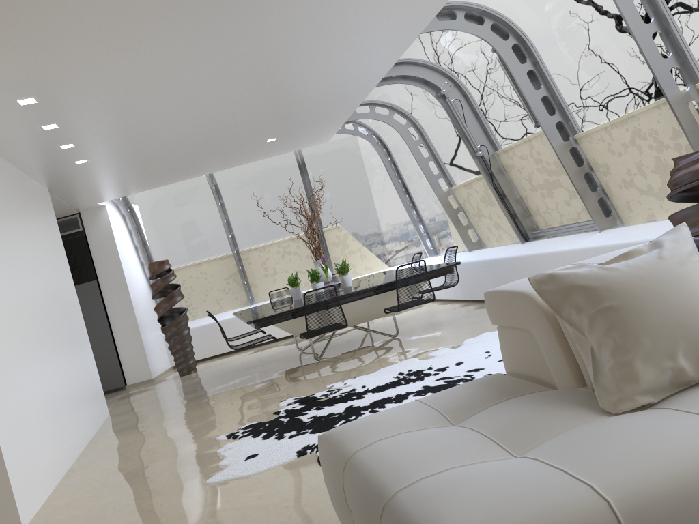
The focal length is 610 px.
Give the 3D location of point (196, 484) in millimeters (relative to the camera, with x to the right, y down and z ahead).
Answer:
(-972, 1414, 3841)

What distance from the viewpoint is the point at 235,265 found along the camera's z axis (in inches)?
427

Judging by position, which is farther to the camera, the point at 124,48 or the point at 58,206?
the point at 58,206

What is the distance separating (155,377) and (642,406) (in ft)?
29.1

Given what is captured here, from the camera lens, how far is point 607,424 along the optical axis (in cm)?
178

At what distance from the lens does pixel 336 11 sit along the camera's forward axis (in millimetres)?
4416

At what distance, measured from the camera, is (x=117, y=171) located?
24.7ft

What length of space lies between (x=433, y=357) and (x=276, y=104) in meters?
3.10

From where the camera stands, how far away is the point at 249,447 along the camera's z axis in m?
4.34

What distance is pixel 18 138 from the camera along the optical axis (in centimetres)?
533

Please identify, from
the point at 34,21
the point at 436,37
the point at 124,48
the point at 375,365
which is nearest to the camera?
the point at 34,21

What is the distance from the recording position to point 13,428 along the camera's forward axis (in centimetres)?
416

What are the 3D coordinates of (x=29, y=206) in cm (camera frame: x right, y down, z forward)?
(-333, -58, 630)

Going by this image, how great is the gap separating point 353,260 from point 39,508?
289 inches

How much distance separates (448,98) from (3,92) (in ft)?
15.9

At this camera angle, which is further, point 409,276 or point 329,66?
point 409,276

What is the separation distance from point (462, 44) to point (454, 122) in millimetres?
1075

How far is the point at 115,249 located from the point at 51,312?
3.70 m

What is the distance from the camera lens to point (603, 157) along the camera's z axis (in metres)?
5.90

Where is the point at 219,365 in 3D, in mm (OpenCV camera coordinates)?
(-2044, 1626, 9515)

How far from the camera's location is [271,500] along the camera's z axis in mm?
3233

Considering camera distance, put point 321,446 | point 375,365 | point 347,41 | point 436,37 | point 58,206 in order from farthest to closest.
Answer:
point 58,206 > point 436,37 > point 375,365 > point 347,41 > point 321,446
